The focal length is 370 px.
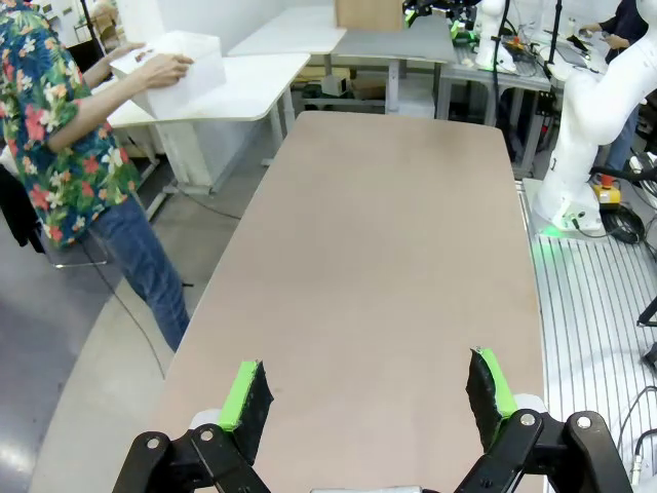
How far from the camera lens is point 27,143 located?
2.080ft

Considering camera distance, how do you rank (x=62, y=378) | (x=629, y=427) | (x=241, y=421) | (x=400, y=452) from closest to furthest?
(x=241, y=421) → (x=400, y=452) → (x=629, y=427) → (x=62, y=378)

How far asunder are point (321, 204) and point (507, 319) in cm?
44.4

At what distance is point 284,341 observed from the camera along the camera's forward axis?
0.588 metres

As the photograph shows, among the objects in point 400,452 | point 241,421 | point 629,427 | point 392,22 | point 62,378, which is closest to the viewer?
point 241,421

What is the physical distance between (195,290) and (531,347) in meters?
1.651

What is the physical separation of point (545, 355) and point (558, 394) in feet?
0.297

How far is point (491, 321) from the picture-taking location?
58.1 centimetres

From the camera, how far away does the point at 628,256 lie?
814 millimetres

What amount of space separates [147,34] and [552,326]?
213.3 centimetres

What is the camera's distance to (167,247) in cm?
204.9

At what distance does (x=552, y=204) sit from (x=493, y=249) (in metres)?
0.360

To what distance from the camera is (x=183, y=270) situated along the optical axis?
6.325 feet

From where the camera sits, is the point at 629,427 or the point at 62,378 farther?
the point at 62,378

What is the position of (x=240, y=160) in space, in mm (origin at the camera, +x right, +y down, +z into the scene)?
(-637, -659, 2570)

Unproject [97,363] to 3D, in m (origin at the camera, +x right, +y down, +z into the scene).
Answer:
(-1.168, 0.554, 1.561)

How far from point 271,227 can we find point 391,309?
11.98 inches

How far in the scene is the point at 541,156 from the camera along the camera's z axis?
2.191 meters

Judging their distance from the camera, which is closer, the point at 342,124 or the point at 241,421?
the point at 241,421

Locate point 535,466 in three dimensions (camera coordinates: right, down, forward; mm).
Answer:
(58, 61, 82)

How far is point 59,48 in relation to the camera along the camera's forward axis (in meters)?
0.621

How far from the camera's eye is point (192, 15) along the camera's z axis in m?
1.747

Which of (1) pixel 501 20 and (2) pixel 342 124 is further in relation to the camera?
(1) pixel 501 20
